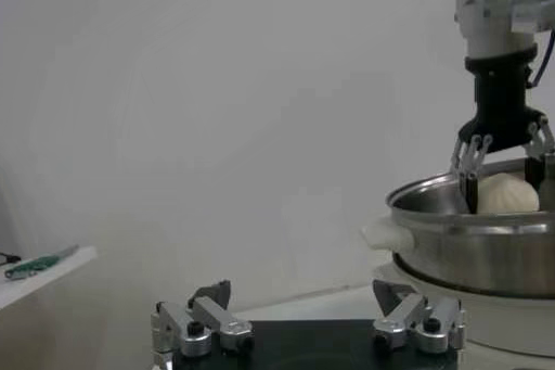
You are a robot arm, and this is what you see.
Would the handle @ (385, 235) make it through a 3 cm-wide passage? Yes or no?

no

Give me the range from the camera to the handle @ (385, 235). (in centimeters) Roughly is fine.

38

